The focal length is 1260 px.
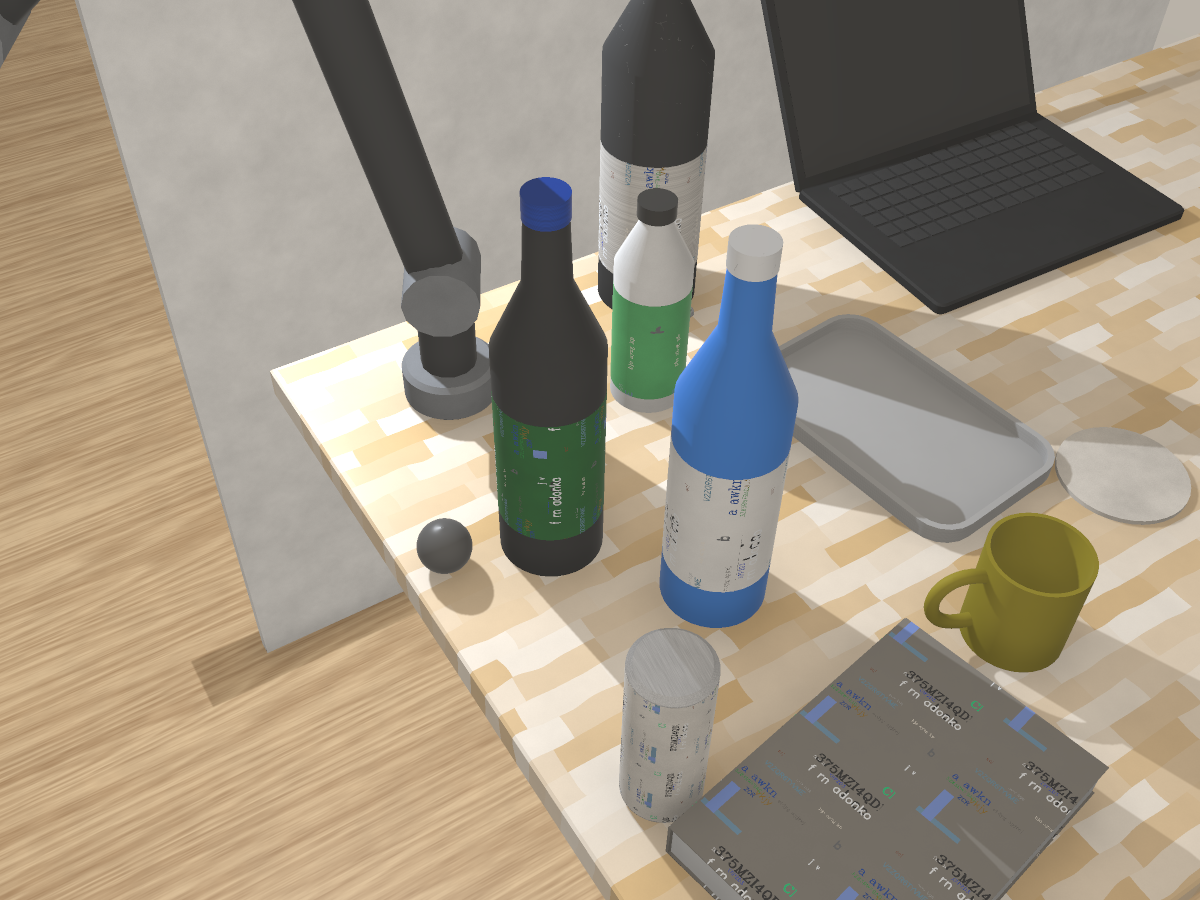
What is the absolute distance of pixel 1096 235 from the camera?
1.20 meters

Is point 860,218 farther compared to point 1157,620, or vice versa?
point 860,218

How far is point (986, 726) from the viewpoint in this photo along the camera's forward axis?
79.0 centimetres

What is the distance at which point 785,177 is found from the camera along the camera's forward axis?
5.921 ft

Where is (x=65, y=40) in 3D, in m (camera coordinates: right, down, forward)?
(-1.318, -1.010, 3.111)

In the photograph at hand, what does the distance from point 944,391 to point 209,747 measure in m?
1.16

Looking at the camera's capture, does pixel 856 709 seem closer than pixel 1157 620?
Yes

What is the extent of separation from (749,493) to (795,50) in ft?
1.96

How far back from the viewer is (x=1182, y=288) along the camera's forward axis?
1.16 m

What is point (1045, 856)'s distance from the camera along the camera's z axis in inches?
30.00

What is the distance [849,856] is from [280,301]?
38.61 inches

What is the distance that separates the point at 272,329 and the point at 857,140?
0.70 m

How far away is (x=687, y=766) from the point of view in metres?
0.73

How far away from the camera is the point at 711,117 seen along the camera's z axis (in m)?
1.65

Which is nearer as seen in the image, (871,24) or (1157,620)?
(1157,620)

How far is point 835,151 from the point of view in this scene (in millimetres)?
1249

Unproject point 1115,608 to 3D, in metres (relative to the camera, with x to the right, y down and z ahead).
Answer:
(0.366, 0.113, 0.896)
